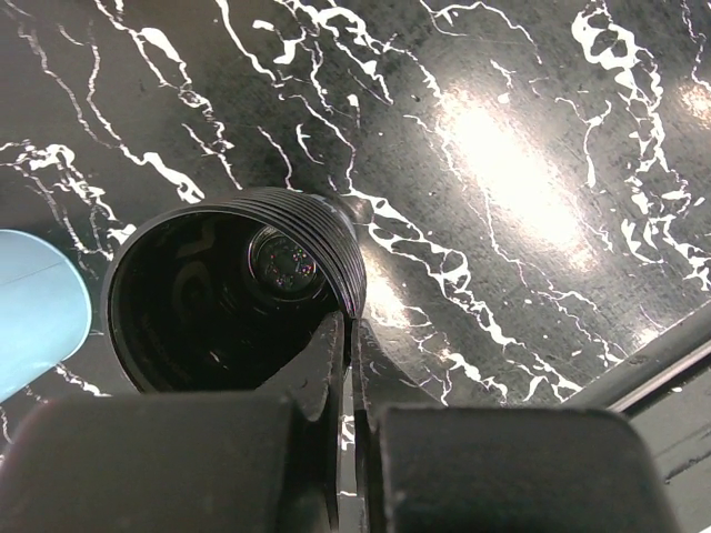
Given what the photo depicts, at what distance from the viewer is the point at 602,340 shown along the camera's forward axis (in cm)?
30.2

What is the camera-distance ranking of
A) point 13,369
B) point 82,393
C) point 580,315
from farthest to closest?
point 82,393 > point 580,315 > point 13,369

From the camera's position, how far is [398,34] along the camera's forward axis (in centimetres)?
25.3

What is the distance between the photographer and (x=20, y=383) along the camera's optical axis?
26.9 cm

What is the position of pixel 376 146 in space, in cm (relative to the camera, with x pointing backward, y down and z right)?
(-27.2, -7.8, 1.2)

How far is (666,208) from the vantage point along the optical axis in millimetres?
274

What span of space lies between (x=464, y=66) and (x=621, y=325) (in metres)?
0.204

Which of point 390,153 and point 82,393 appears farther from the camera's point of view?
point 82,393

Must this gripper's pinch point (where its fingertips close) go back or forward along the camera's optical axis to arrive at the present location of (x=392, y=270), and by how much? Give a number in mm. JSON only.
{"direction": "forward", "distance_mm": 146}

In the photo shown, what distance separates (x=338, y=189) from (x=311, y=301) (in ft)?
0.265

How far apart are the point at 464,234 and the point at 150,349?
0.654 feet

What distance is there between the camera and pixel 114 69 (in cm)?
26.7

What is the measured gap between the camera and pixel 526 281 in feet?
0.960

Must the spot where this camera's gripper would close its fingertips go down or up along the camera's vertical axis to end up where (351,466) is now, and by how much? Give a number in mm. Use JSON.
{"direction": "down", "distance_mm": 137}

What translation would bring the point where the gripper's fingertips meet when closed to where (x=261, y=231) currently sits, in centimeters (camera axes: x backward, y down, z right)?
(-8.3, -4.0, -4.9)

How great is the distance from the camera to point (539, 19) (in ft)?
0.810

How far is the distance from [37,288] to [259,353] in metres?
0.174

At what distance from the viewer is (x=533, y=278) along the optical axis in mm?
291

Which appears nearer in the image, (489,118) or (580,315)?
(489,118)

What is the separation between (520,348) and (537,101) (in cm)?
16.4

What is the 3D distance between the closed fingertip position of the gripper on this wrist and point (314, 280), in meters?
0.097

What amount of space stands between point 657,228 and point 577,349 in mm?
96

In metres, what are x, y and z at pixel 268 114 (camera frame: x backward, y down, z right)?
(-0.270, -0.097, -0.055)

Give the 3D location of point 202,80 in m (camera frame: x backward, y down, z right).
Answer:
(-0.266, -0.118, -0.095)

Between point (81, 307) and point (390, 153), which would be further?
point (81, 307)

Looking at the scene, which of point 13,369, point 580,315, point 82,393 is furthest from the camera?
point 82,393

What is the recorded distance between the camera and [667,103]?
0.840 ft
